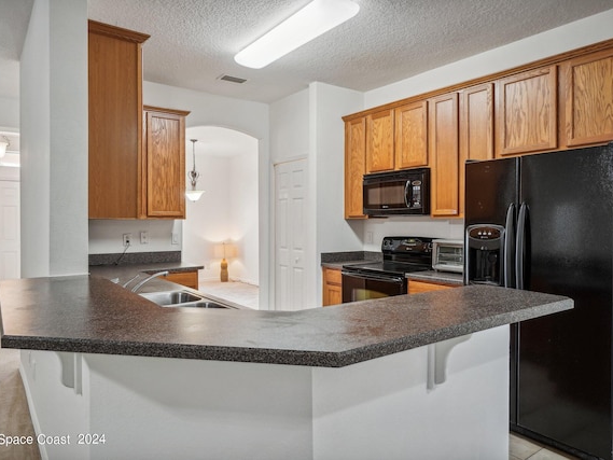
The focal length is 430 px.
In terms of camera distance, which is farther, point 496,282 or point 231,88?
point 231,88

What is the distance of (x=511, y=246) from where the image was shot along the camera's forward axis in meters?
2.58

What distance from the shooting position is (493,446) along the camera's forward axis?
1679 millimetres

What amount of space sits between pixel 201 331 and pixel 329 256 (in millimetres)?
3257

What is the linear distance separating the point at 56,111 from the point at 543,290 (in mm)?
2733

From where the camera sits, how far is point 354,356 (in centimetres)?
94

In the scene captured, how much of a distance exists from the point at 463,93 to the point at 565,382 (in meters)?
2.14

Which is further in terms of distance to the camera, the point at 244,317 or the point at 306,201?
the point at 306,201

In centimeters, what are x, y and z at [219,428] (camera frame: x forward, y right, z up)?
(118, -24, -54)

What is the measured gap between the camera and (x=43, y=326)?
1111 millimetres

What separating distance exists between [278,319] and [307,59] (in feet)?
9.47

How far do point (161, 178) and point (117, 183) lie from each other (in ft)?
3.94

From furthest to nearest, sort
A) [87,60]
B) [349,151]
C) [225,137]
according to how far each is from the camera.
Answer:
[225,137], [349,151], [87,60]

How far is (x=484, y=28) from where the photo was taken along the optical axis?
3.00m

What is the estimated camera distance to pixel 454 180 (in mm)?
3423

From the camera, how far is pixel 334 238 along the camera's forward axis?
4350 millimetres

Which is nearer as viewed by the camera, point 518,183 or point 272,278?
point 518,183

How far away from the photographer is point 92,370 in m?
1.16

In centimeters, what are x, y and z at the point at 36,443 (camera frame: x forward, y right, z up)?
(241, -152, -120)

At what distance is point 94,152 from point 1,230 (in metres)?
5.50

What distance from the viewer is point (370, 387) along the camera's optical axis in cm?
128

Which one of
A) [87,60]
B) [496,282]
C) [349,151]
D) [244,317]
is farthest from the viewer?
[349,151]

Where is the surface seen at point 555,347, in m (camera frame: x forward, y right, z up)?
(2.43, 1.38, -0.65)
